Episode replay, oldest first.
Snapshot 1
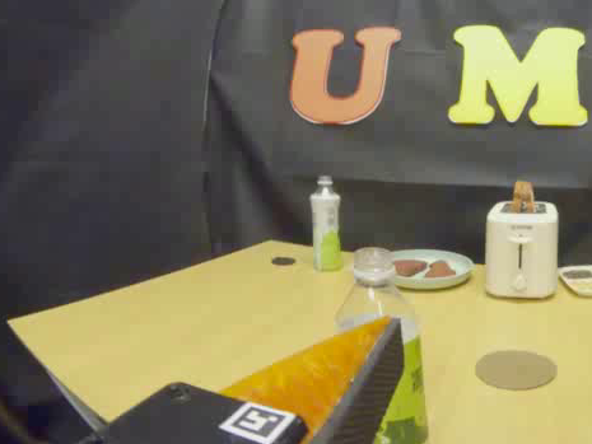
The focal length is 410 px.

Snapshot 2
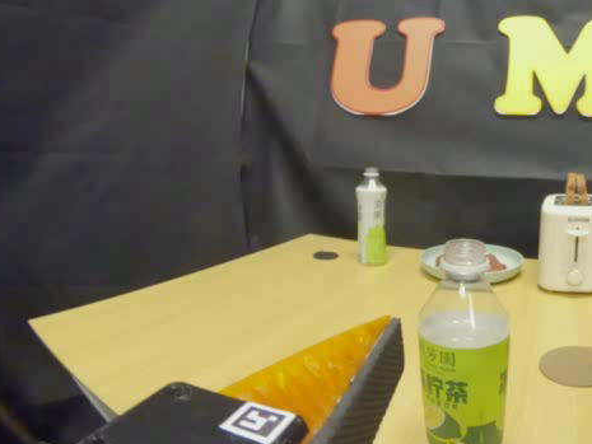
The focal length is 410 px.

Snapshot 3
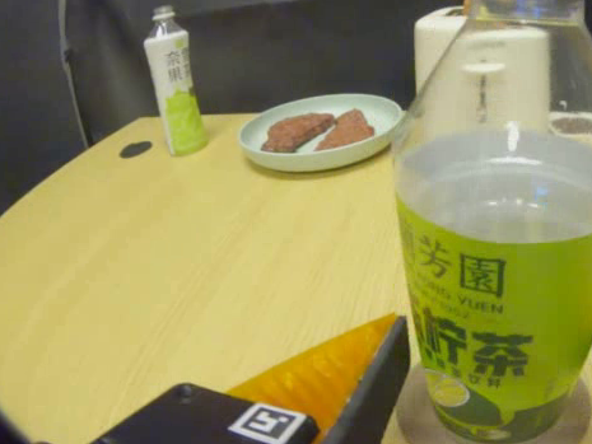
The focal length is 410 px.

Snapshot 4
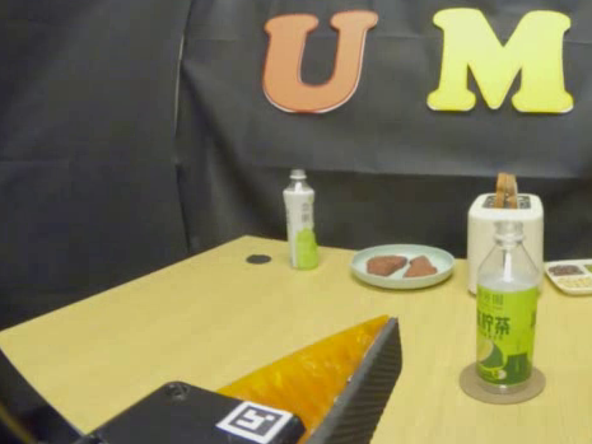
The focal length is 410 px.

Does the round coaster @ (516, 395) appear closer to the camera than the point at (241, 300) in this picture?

yes

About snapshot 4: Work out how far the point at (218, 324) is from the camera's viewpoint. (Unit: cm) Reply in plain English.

Along the camera's viewing axis, the point at (218, 324) is 58.1 centimetres out.

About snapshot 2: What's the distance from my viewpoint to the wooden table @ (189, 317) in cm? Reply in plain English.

The distance from the camera to the wooden table @ (189, 317) is 56.5 centimetres.

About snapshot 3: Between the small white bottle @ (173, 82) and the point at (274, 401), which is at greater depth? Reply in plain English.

Between the small white bottle @ (173, 82) and the point at (274, 401), the greater distance from the camera belongs to the small white bottle @ (173, 82).

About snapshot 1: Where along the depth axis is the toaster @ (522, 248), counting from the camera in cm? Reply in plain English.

By my estimate, the toaster @ (522, 248) is 58.9 centimetres from the camera.

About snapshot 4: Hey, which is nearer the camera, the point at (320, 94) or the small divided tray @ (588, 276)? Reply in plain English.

Looking at the point at (320, 94) and the small divided tray @ (588, 276), the camera sits closer to the small divided tray @ (588, 276).

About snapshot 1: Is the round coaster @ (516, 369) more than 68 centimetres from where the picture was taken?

no

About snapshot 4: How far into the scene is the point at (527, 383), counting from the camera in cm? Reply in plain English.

The image puts the point at (527, 383) at a depth of 34.6 centimetres.

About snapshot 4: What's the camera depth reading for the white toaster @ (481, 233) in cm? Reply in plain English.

The range from the camera to the white toaster @ (481, 233) is 59.7 centimetres.

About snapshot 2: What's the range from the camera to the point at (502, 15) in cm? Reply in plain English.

The camera is separated from the point at (502, 15) by 78.3 centimetres.

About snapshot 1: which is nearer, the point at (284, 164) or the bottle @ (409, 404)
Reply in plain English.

Of the point at (284, 164) and the bottle @ (409, 404), the one in front from the camera's view is the bottle @ (409, 404).

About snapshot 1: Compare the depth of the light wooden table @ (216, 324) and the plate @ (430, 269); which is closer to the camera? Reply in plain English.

When the light wooden table @ (216, 324) and the plate @ (430, 269) are compared by distance to the camera, the closer is the light wooden table.

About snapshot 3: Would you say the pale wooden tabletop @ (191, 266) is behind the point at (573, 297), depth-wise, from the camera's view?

yes

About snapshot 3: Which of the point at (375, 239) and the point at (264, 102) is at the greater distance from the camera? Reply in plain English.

Seen from the camera, of the point at (375, 239) and the point at (264, 102) the further one is the point at (264, 102).

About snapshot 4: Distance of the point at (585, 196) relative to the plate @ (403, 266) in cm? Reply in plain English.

The distance from the plate @ (403, 266) to the point at (585, 196) is 45.7 centimetres.

